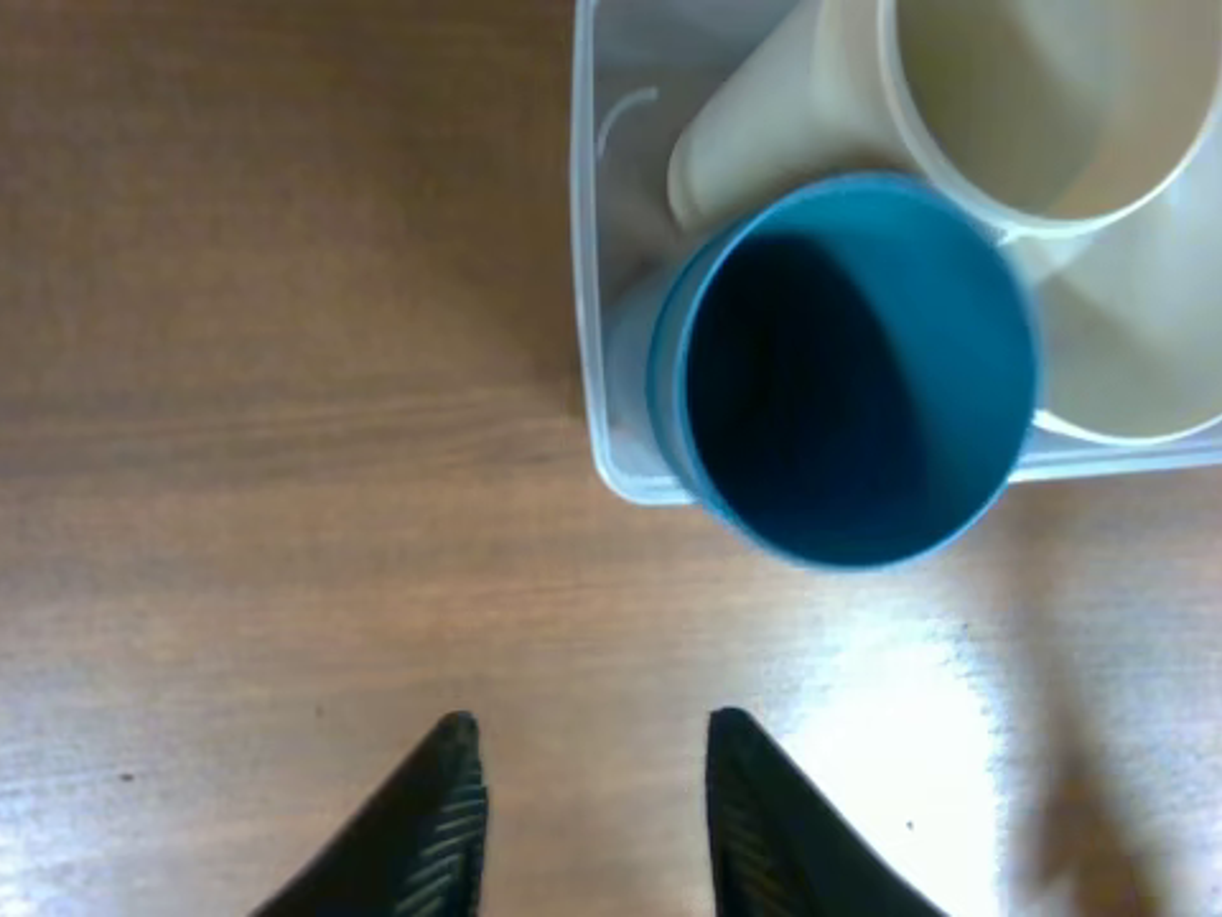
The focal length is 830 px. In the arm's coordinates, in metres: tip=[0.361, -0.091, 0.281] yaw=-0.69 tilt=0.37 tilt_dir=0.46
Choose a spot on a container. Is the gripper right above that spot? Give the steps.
Container: pixel (660, 49)
Spot straight below the gripper: (501, 456)
Gap right in the picture ~ 0.069 m
Gap up in the picture ~ 0.180 m
Picture right, in the arm's axes = (cos(yaw), sin(yaw)) = (cos(-0.69), sin(-0.69)) = (0.771, -0.637)
Picture up, in the arm's axes = (-sin(yaw), cos(yaw)) = (0.637, 0.771)
Move = gap right * picture right + gap up * picture up = 0.069 * (0.771, -0.637) + 0.180 * (0.637, 0.771) = (0.168, 0.095) m
New position = tip + move = (0.361, -0.091) + (0.168, 0.095) = (0.529, 0.004) m
Length of the move = sqrt(0.168**2 + 0.095**2) = 0.193 m
Lined up (within 0.02 m)? 0.193 >= 0.02, so no
